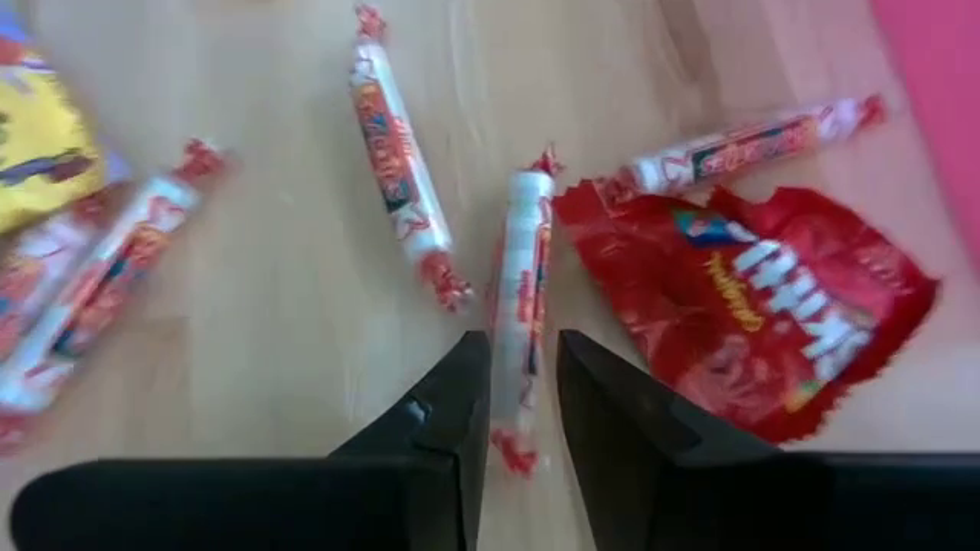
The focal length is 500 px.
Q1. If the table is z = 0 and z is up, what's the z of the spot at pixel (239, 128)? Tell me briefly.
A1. It's 0.0 centimetres up.

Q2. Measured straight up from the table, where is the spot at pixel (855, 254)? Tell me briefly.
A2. Its height is 1.5 centimetres.

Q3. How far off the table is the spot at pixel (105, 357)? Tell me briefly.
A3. Its height is 0.0 centimetres.

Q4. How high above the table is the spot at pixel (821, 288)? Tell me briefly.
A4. Its height is 1.9 centimetres.

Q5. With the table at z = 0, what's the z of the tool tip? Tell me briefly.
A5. I'd estimate 1.6 centimetres.

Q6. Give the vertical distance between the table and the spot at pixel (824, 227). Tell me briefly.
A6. Its height is 1.7 centimetres.

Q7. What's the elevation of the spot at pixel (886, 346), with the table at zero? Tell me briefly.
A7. Its height is 1.6 centimetres.

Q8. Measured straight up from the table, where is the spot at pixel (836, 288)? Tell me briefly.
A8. Its height is 1.8 centimetres.

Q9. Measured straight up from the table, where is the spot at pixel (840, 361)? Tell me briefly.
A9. Its height is 1.6 centimetres.

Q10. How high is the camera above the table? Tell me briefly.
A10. The camera is at 12.6 centimetres.

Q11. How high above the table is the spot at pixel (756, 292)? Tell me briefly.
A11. It's 2.0 centimetres up.

